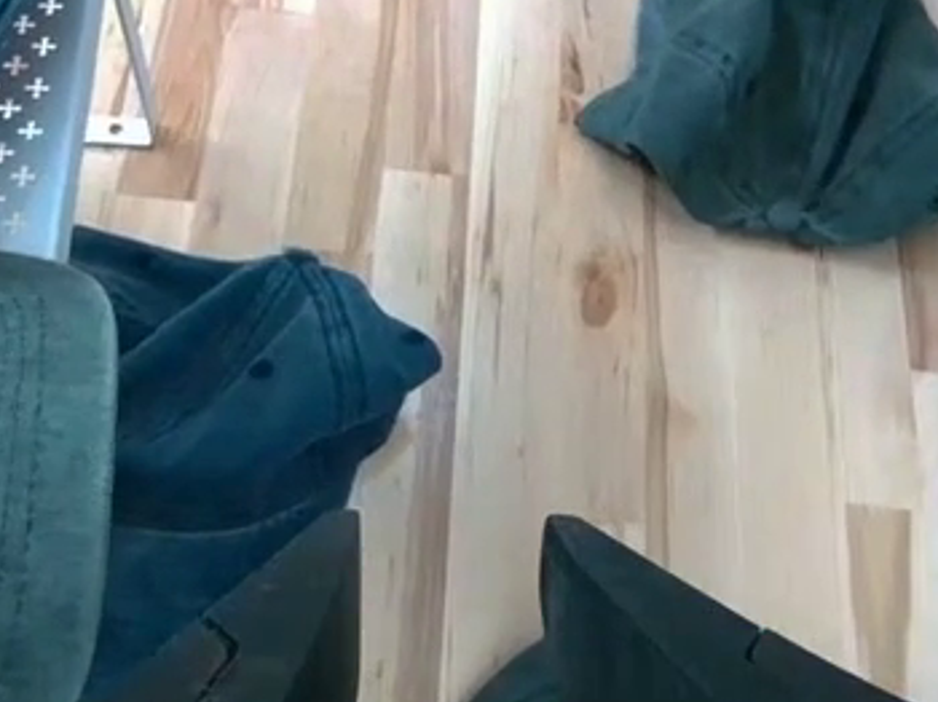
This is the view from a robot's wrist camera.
<question>Which direction, right or left, do you sweep the hat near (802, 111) to get it closer to the gripper, as the camera sees it?
A: left B: right</question>
<answer>A</answer>
<question>If the camera were level and pointing due south, would the hat be toward the west or east?
A: east B: west</question>
<answer>B</answer>
